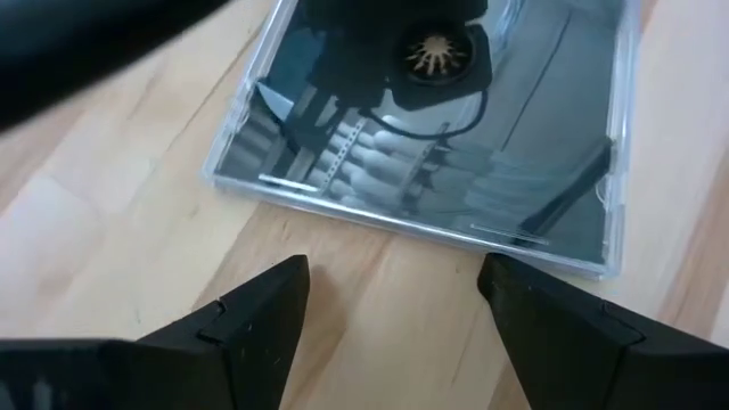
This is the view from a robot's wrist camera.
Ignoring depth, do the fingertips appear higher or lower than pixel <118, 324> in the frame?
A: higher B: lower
A
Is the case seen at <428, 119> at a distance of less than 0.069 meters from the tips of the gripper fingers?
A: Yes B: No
A
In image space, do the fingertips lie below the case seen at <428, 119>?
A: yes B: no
A
